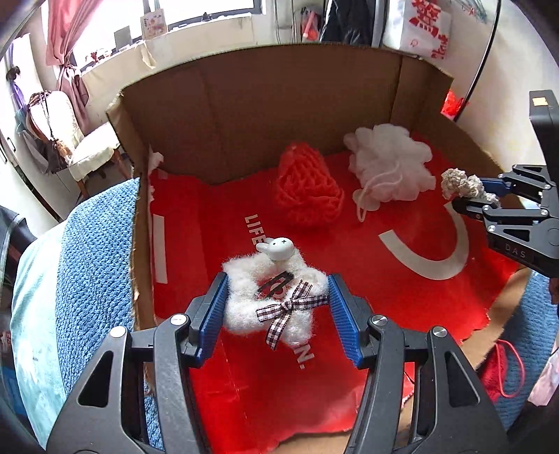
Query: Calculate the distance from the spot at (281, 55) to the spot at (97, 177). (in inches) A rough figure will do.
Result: roughly 80 inches
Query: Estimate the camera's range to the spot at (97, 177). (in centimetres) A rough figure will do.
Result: roughly 137 centimetres
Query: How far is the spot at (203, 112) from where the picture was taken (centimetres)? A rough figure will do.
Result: roughly 16 centimetres
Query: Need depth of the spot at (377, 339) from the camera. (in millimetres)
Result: roughly 67 millimetres
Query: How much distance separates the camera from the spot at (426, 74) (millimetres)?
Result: roughly 175 millimetres
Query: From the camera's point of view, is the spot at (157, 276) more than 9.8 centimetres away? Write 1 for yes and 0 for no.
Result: 1
